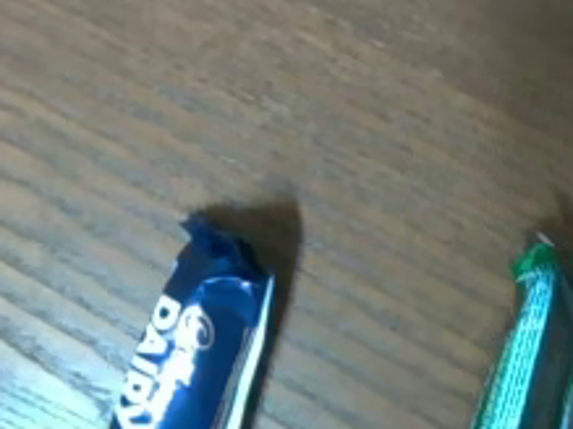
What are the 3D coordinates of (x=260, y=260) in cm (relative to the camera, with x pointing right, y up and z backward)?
(-0.7, -1.4, -27.1)

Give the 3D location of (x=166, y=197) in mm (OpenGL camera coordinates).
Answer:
(-36, 5, -274)

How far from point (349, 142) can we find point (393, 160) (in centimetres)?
1.5

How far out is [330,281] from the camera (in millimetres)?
269

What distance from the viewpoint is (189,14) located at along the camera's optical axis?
0.274 m

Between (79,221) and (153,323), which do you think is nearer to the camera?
(153,323)

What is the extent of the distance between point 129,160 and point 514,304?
129mm

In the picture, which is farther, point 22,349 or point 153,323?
point 22,349

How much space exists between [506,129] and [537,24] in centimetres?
3.6

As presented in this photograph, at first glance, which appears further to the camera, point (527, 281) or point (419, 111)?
point (419, 111)

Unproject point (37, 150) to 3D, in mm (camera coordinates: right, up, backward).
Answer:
(-76, 20, -277)

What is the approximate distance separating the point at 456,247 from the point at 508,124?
43mm

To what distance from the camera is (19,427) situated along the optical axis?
27.6cm

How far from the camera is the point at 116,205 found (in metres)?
0.275

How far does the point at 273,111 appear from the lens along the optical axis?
10.69 inches

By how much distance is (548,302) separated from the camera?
235 mm

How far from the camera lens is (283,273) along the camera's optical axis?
27.0cm

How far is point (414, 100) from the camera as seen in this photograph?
268mm

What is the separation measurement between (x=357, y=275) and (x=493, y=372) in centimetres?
5.3

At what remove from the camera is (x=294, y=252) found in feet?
0.886

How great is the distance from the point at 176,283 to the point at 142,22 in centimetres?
8.5
